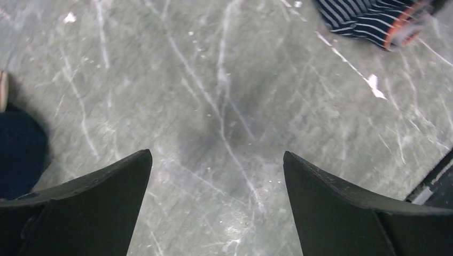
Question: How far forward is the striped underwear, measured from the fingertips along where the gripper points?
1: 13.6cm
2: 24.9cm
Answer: 1

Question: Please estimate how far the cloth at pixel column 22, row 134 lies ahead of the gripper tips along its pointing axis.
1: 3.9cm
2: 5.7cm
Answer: 2

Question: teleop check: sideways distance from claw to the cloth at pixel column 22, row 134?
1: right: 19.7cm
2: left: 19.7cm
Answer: 2

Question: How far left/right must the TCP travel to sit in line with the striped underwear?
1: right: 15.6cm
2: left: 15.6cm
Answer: 1

